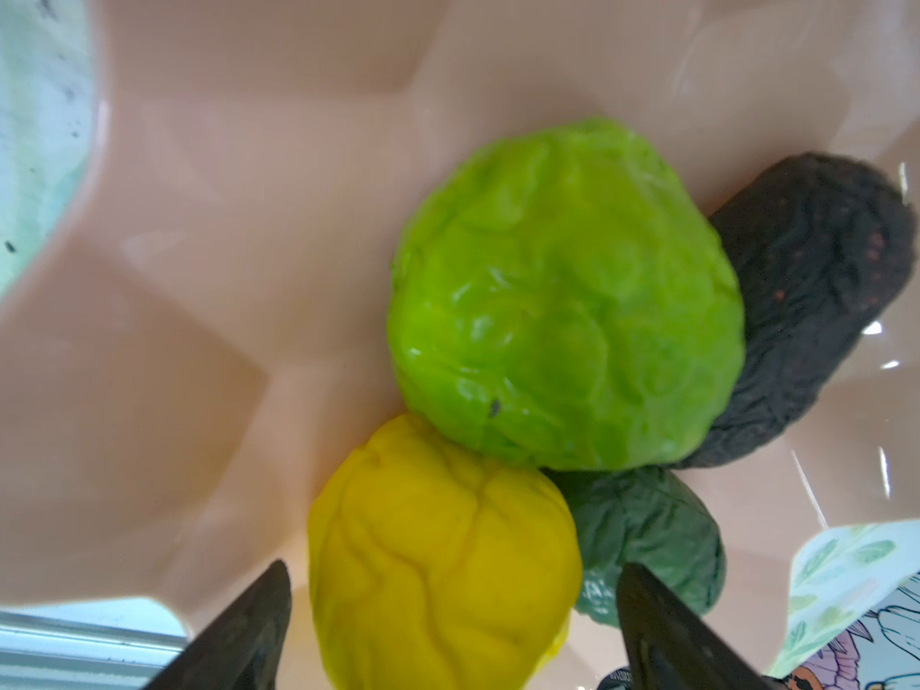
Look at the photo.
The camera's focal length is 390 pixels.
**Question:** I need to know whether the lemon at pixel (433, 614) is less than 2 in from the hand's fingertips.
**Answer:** Yes.

